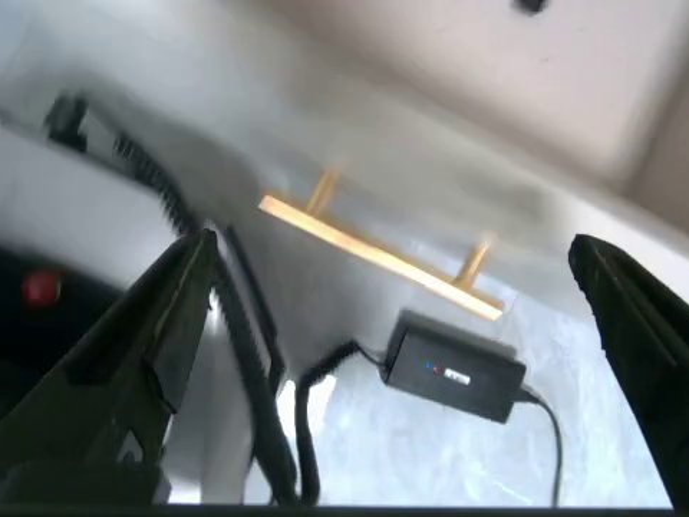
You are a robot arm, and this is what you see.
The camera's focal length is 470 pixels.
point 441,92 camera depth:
334 mm
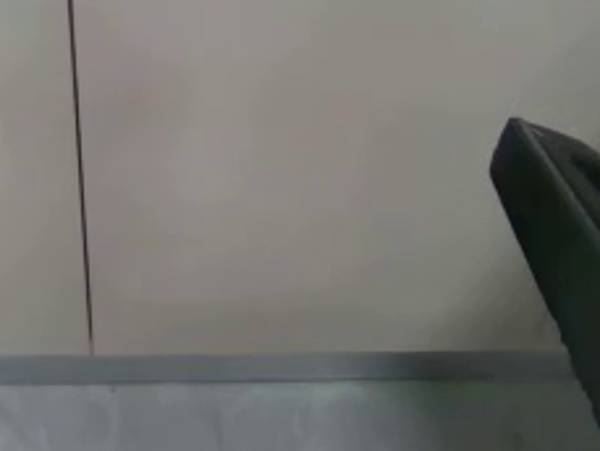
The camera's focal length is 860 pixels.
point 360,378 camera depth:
950 mm
